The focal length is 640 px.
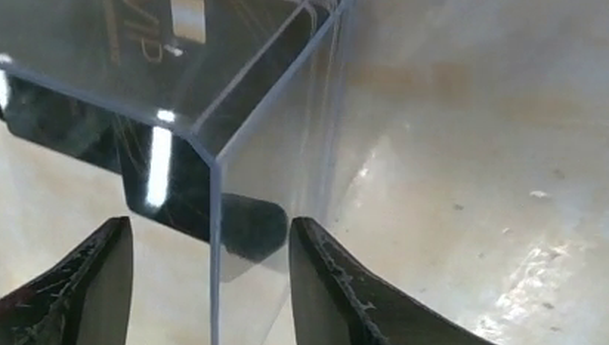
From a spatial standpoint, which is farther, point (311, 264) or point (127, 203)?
point (127, 203)

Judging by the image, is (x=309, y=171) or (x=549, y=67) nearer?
(x=549, y=67)

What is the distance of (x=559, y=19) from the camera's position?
0.404 ft

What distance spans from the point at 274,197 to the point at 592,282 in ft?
0.258

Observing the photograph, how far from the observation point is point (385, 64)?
145 millimetres

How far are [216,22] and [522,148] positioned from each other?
0.245ft

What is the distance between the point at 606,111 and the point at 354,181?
0.207 feet

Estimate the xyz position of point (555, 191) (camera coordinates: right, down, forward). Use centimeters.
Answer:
(5.5, 0.4, 14.9)

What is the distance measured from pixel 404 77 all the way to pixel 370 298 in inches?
2.48

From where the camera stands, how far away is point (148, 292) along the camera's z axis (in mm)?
265

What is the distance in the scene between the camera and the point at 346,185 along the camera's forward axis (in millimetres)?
175

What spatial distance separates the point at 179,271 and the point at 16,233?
97 millimetres

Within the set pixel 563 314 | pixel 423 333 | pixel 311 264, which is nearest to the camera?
pixel 423 333

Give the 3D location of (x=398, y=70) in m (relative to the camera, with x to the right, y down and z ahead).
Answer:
(0.020, -0.023, 0.144)

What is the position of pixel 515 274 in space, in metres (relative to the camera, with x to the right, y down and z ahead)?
(0.052, 0.025, 0.170)

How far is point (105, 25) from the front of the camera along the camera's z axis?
16.8 cm

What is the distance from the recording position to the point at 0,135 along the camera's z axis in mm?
236

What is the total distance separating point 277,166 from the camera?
0.162 meters

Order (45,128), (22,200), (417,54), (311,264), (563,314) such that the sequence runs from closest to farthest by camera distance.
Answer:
1. (311,264)
2. (417,54)
3. (563,314)
4. (45,128)
5. (22,200)

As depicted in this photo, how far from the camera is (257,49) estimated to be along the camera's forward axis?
0.486 ft

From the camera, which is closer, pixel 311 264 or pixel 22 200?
pixel 311 264

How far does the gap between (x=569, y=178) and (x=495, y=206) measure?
0.75 inches

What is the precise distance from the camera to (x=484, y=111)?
143mm
